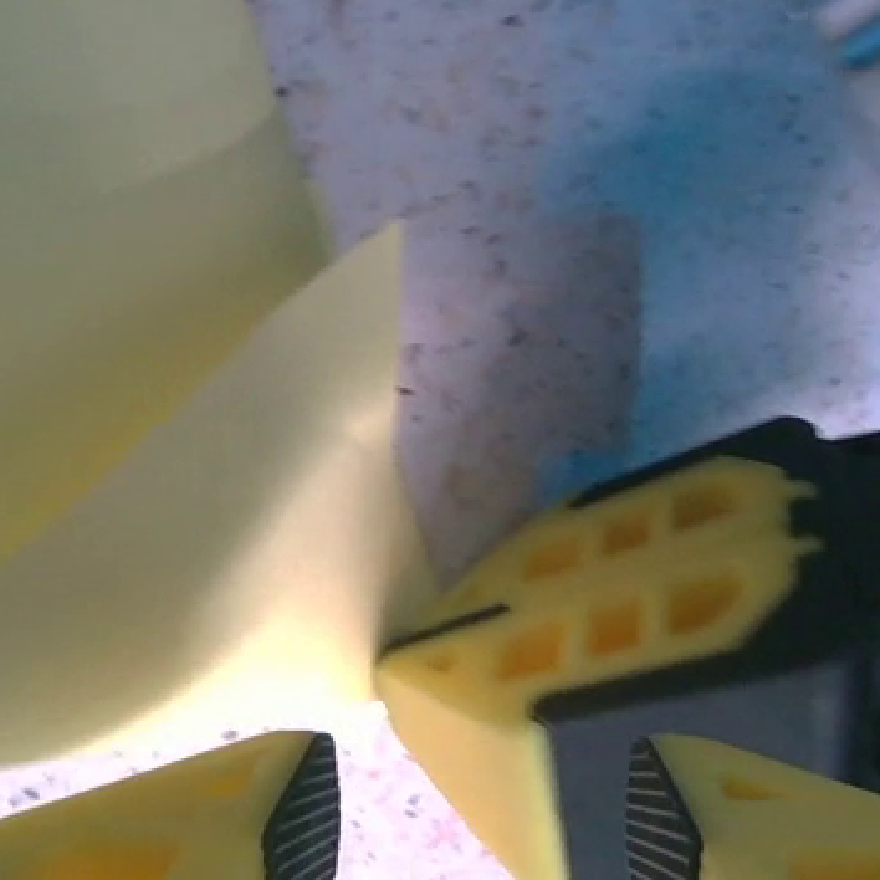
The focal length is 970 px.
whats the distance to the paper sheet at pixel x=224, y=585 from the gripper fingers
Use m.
Estimated at 0.043 m.
